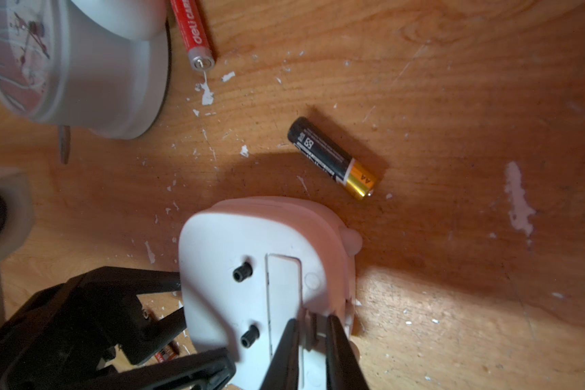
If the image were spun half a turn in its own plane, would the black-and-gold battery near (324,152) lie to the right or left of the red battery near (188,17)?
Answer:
left
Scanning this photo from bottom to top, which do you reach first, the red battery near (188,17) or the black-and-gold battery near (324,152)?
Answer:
the black-and-gold battery
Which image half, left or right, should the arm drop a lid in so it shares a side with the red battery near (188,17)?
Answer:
left
